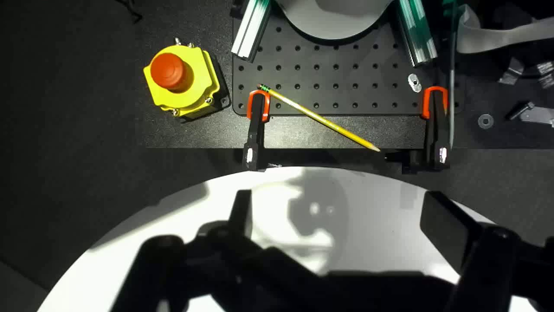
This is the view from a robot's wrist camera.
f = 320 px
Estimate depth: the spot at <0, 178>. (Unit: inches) 64.6
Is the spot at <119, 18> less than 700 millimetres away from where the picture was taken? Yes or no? No.
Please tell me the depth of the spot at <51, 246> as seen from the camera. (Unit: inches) 63.9
